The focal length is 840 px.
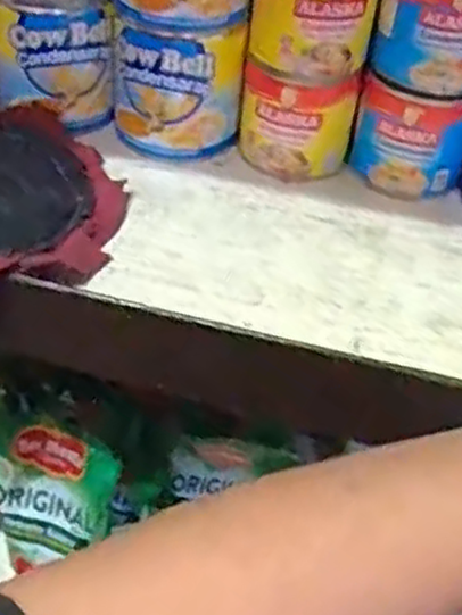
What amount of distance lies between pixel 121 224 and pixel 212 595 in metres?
0.217

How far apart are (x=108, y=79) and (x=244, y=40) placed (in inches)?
3.29

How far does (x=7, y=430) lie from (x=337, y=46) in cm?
29.8

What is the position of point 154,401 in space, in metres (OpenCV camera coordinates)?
(-0.035, 0.042, 0.386)

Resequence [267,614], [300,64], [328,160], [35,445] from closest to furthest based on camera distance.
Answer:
[267,614], [300,64], [328,160], [35,445]

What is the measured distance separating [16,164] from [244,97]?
0.130 meters

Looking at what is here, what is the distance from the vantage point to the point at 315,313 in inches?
15.35

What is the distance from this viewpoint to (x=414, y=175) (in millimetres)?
448

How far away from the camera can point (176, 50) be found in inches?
16.55

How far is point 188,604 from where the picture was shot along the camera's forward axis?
0.816 ft

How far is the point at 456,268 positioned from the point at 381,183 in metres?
0.067

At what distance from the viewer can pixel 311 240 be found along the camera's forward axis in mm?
430

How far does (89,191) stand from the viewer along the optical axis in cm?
42.6

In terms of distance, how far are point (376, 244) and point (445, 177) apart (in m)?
0.065

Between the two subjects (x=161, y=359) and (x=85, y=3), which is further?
(x=85, y=3)

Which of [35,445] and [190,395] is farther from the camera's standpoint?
[35,445]

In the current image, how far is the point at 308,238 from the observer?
1.412 feet

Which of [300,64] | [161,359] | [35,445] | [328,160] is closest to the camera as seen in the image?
[161,359]

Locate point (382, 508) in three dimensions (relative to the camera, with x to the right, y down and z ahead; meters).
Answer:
(0.045, 0.059, 0.259)

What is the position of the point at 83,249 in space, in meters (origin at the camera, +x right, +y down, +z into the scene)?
(-0.069, -0.027, 0.396)

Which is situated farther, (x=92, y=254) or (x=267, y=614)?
(x=92, y=254)

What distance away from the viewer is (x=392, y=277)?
0.410 m

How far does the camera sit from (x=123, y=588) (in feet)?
0.818
